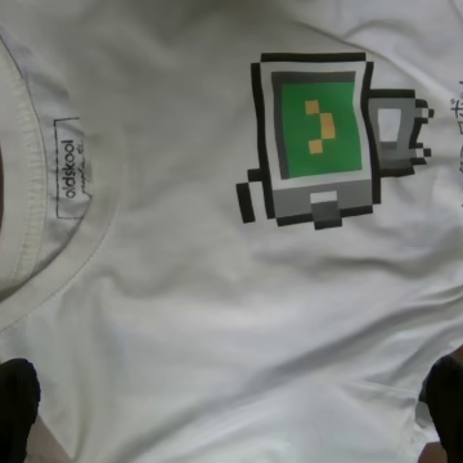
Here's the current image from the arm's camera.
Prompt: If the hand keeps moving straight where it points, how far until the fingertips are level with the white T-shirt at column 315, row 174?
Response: Projected onto the approach axis, the distance from the fingertips to the white T-shirt at column 315, row 174 comes to 19.7 centimetres.

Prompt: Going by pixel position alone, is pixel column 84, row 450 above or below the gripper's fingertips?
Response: In the image, pixel column 84, row 450 is below the gripper's fingertips.

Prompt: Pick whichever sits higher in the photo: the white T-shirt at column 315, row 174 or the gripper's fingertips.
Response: In the photo, the white T-shirt at column 315, row 174 appears higher than the gripper's fingertips.

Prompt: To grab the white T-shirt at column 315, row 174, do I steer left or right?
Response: Relative to my fingers, the white T-shirt at column 315, row 174 is on my right.

